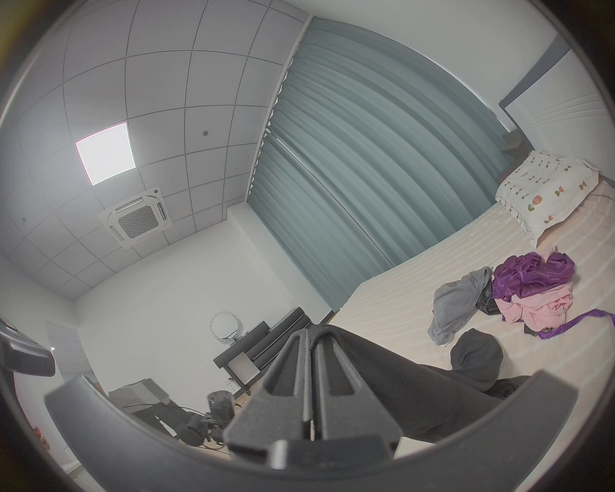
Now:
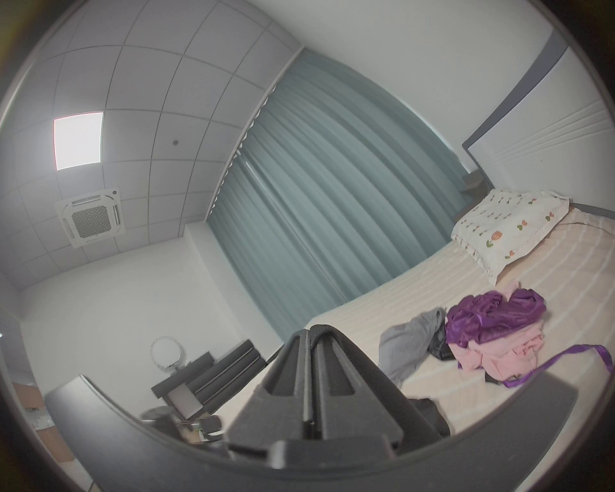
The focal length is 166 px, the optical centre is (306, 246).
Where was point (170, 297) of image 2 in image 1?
[223, 277]
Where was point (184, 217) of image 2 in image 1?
[225, 201]
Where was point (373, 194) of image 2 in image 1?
[414, 157]
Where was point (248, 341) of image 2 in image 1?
[299, 309]
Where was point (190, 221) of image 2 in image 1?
[231, 204]
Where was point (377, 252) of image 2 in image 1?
[422, 215]
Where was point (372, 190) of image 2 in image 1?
[413, 152]
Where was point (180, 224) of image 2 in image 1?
[223, 208]
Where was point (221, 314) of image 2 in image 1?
[271, 287]
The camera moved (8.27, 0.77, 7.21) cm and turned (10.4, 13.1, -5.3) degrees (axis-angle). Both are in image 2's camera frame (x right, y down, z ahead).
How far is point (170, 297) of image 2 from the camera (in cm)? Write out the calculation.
Same point in image 1: (223, 277)
Lens distortion: too large to triangulate
Depth ≈ 220.6 cm
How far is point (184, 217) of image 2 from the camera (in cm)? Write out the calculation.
Same point in image 1: (225, 201)
Lens distortion: too large to triangulate
Depth ≈ 256.0 cm
